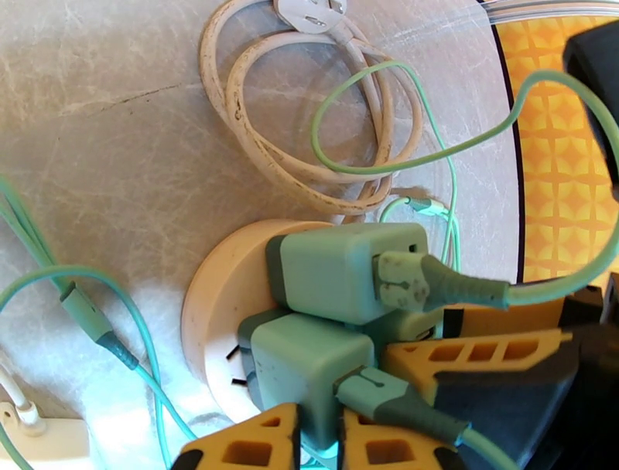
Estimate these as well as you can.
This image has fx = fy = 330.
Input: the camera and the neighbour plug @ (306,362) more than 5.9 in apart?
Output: no
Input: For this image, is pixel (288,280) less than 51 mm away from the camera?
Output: no
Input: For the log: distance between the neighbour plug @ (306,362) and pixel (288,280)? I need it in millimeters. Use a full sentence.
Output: distance from the neighbour plug @ (306,362) to pixel (288,280) is roughly 33 mm
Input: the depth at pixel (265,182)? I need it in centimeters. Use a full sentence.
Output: Measured from the camera, pixel (265,182) is 14.8 cm away.
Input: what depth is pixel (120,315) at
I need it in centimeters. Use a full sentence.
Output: The range from the camera to pixel (120,315) is 11.1 cm.
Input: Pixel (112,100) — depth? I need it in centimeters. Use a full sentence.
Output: The distance between the lens and pixel (112,100) is 9.8 cm.
